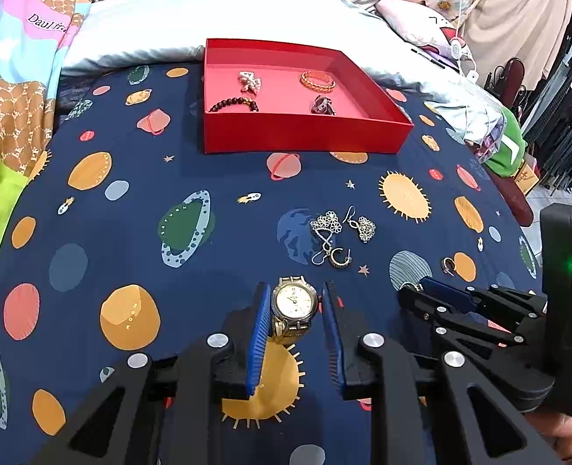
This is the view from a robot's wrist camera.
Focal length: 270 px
- Depth-wise, which is further back, the spot at x=489, y=209 or the red tray near x=303, y=139?
- I think the spot at x=489, y=209.
- Camera distance of the spot at x=402, y=132?
- About 0.289 m from the camera.
- is the spot at x=299, y=437 closer than 0.07 m to the camera
- No.
- How much distance separates the camera from the spot at x=359, y=275?
- Depth: 0.215 m.
